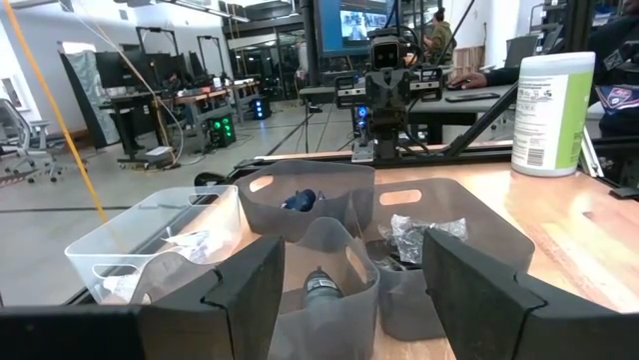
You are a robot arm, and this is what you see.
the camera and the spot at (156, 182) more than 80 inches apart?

Yes.

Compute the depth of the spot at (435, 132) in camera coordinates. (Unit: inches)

44.9

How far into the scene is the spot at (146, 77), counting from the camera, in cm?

434.9

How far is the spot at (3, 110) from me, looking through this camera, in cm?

429.2

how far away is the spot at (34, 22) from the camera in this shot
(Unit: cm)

462.0

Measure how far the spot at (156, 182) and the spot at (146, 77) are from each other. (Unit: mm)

1608

